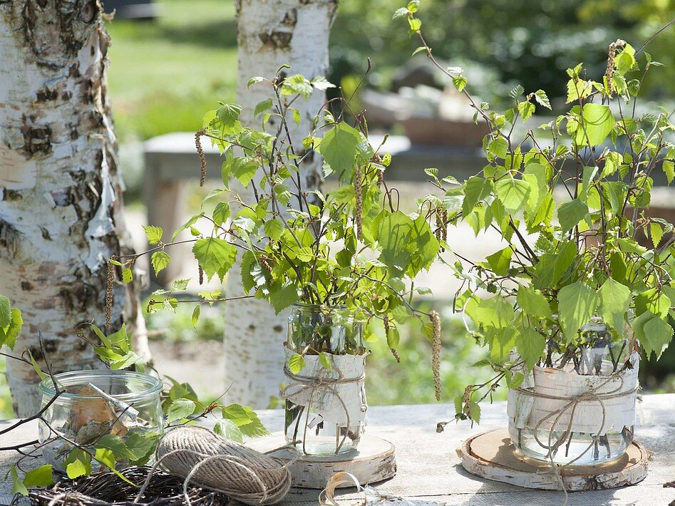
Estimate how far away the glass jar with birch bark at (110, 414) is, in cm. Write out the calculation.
Opposite edges: (38, 423), (163, 422)
Real span: about 13.2 cm
Span in pixels = sqrt((163 - 38)^2 + (423 - 422)^2) = 125 px
Focal length: about 1980 px
Distance from the camera = focal length * real span / span in pixels = 1980 * 13.2 / 125 = 209.1 cm
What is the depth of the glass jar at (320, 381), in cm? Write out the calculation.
Opposite edges: (324, 306), (324, 456)
Real span: about 15.8 cm
Span in pixels = 456 - 306 = 150 px
Distance from the camera = focal length * real span / span in pixels = 1980 * 15.8 / 150 = 208.6 cm
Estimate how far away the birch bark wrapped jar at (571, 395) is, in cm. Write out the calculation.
Opposite edges: (594, 318), (594, 465)
Real span: about 15.5 cm
Span in pixels = 465 - 318 = 147 px
Distance from the camera = focal length * real span / span in pixels = 1980 * 15.5 / 147 = 208.8 cm
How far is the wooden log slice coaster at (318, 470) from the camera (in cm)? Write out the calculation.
Opposite edges: (245, 444), (394, 447)
Real span: about 15.9 cm
Span in pixels = sqrt((394 - 245)^2 + (447 - 444)^2) = 149 px
Distance from the camera = focal length * real span / span in pixels = 1980 * 15.9 / 149 = 211.3 cm
